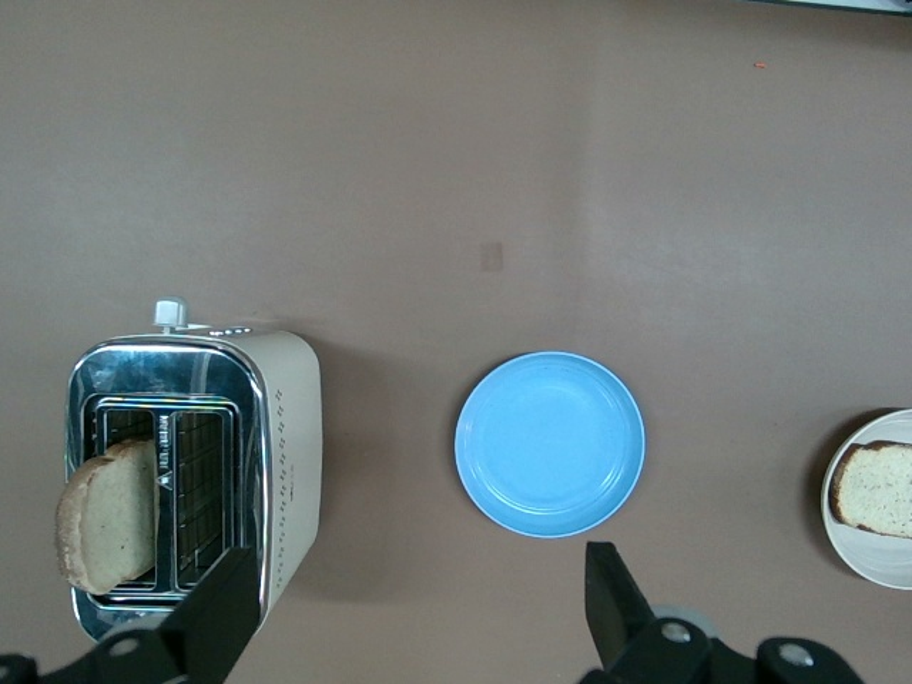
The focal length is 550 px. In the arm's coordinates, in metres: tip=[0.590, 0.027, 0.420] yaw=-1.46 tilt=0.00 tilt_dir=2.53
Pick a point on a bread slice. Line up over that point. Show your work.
Bread slice: at (109, 502)
Spot straight below the gripper: (452, 369)
Gap right in the image ≈ -0.245 m
Gap up in the image ≈ -0.065 m
Image right, in the arm's axes = (cos(yaw), sin(yaw)) = (cos(-1.46), sin(-1.46)) = (0.111, -0.994)
Image up, in the arm's axes = (-sin(yaw), cos(yaw)) = (0.994, 0.111)
Move = gap right × image right + gap up × image up = -0.245 × (0.111, -0.994) + (-0.065) × (0.994, 0.111) = (-0.092, 0.236) m
Goal = tip + move = (0.590, 0.027) + (-0.092, 0.236) = (0.498, 0.263) m
Length of the move = √((-0.092)² + 0.236²) = 0.253 m
Lined up already (within 0.02 m)? 0.253 ≥ 0.02, so no
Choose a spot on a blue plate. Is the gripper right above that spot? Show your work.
Blue plate: at (549, 428)
Spot straight below the gripper: (452, 369)
Gap right in the image ≈ 0.102 m
Gap up in the image ≈ -0.065 m
Image right, in the arm's axes = (cos(yaw), sin(yaw)) = (cos(-1.46), sin(-1.46)) = (0.111, -0.994)
Image up, in the arm's axes = (-sin(yaw), cos(yaw)) = (0.994, 0.111)
Move = gap right × image right + gap up × image up = 0.102 × (0.111, -0.994) + (-0.065) × (0.994, 0.111) = (-0.053, -0.109) m
Goal = tip + move = (0.590, 0.027) + (-0.053, -0.109) = (0.537, -0.082) m
Length of the move = √((-0.053)² + (-0.109)²) = 0.121 m
Lined up (within 0.02 m)? 0.121 ≥ 0.02, so no
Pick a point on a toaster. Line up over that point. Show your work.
Toaster: at (223, 398)
Spot straight below the gripper: (452, 369)
Gap right in the image ≈ -0.166 m
Gap up in the image ≈ 0.005 m, ignoring height (the point only appears below the landing spot because of the viewpoint)
Image right, in the arm's axes = (cos(yaw), sin(yaw)) = (cos(-1.46), sin(-1.46)) = (0.111, -0.994)
Image up, in the arm's axes = (-sin(yaw), cos(yaw)) = (0.994, 0.111)
Move = gap right × image right + gap up × image up = -0.166 × (0.111, -0.994) + 0.005 × (0.994, 0.111) = (-0.013, 0.166) m
Goal = tip + move = (0.590, 0.027) + (-0.013, 0.166) = (0.577, 0.193) m
Length of the move = √((-0.013)² + 0.166²) = 0.167 m
Lined up already (within 0.02 m)? 0.167 ≥ 0.02, so no
